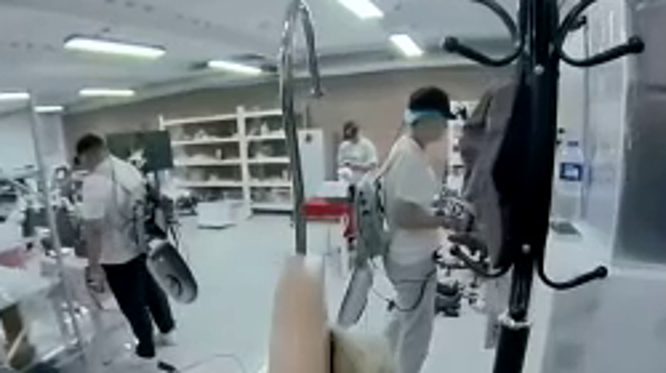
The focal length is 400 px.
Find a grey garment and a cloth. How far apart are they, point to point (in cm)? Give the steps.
Grey garment: pixel (414, 278), depth ≈ 189.2 cm
Cloth: pixel (408, 179), depth ≈ 178.8 cm
Offset across the image ≈ 46.3 cm
Depth offset = 189.2 - 178.8 = 10.4 cm
Straight-line distance = √(offset across the image² + depth offset²) = √(46.3² + 10.4²) = 47.5 cm
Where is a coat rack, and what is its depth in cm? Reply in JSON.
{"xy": [544, 27], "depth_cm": 45.0}
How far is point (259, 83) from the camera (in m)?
5.092
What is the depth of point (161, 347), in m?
2.893
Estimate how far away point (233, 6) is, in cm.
380.2
